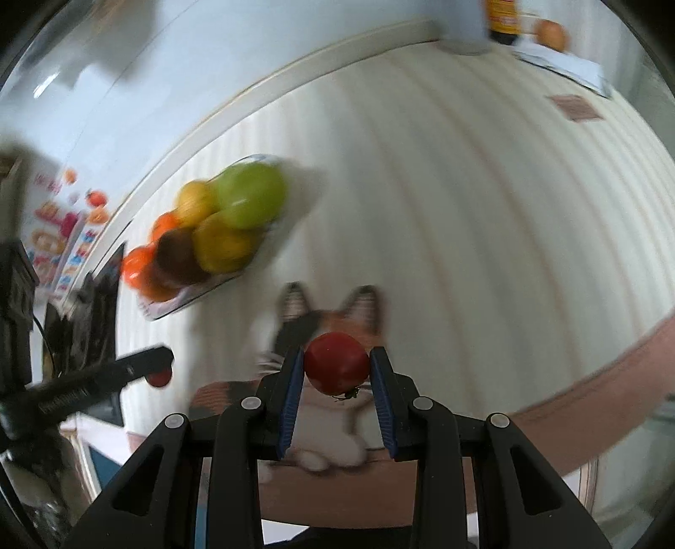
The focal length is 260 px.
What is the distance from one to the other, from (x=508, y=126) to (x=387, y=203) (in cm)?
16.2

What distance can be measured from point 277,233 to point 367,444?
0.683ft

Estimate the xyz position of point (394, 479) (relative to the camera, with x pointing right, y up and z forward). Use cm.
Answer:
(4.4, -14.6, 15.4)

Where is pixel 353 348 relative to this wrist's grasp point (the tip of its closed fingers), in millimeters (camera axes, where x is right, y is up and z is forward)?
(7, 8, -12)

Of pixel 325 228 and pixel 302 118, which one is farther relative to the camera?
pixel 302 118

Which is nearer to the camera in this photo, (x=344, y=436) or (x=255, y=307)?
(x=344, y=436)

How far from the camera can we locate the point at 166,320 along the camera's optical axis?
30.0 cm

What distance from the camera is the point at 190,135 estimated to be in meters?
0.351

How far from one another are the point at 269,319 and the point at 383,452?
15.0 centimetres

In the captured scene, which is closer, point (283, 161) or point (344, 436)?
point (344, 436)

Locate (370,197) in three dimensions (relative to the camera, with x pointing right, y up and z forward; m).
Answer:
(0.030, 0.079, 0.222)

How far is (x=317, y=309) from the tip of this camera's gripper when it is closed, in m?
0.089

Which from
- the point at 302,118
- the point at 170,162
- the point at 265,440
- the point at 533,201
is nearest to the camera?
the point at 265,440

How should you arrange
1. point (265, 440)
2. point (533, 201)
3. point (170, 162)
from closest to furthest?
point (265, 440), point (533, 201), point (170, 162)

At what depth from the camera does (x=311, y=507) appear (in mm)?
169

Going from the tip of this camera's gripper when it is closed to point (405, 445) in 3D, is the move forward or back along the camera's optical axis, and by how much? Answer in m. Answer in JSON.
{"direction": "back", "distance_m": 0.070}

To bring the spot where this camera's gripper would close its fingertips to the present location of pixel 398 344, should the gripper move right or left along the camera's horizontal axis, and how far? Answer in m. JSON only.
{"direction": "right", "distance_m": 0.044}

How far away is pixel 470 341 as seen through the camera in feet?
0.533

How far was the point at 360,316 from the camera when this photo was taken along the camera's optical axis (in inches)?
7.85

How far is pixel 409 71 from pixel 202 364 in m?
0.450

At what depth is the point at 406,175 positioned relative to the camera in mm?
214

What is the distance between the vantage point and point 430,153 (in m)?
0.210

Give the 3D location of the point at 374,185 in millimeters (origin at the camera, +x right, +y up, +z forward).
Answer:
(35, 92, 224)

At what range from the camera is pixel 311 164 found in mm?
262

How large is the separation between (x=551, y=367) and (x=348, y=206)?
0.216 m

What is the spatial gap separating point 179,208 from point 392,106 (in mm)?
268

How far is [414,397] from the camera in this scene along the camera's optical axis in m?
0.077
